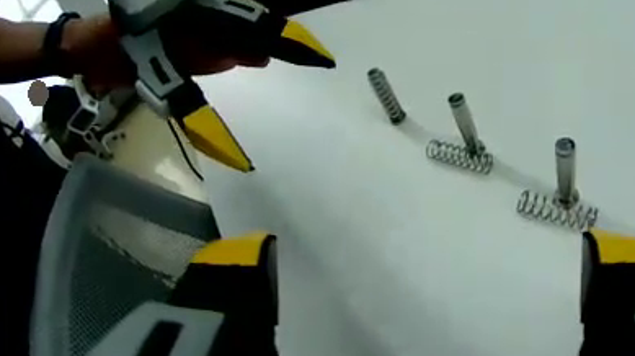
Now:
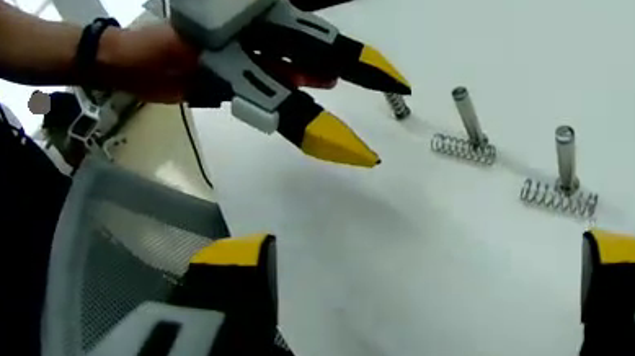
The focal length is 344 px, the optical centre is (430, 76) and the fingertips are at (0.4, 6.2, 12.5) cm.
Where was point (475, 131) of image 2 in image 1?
[472, 138]
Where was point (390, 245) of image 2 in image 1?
[388, 249]
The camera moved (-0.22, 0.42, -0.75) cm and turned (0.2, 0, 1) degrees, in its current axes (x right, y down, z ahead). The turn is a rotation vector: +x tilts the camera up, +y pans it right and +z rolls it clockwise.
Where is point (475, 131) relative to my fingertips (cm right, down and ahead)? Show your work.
Same point in image 1: (472, 138)
Lens distortion: small
Corrected for the turn = (472, 138) rotated by (-0.2, 0, -1) degrees = (473, 138)
Disparity in y = 138 − 131 = 7 px, too small to triangulate
Estimated depth ≈ 26.0 cm
Right of the camera = (x − centre x) × depth / focal length = (475 − 430) × 26.0 / 344 = 3.4 cm
Down from the camera = (y − centre y) × depth / focal length = (131 − 76) × 26.0 / 344 = 4.2 cm
From the fingertips = (right, down, depth) − fingertips = (3.4, 4.2, 26.0) − (0.4, 6.2, 12.5) = (3.0, -2.0, 13.5) cm
Between the fingers? no
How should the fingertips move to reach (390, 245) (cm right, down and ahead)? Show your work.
Same point in image 1: (388, 249)
Lens distortion: too large to triangulate
Estimated depth ≈ 22.4 cm
Right of the camera ≈ -2.8 cm
Down from the camera ≈ 12.1 cm
From the fingertips = (right, down, depth) − fingertips = (-2.8, 12.1, 22.4) − (0.4, 6.2, 12.5) = (-3.2, 5.9, 9.9) cm
Between the fingers? no
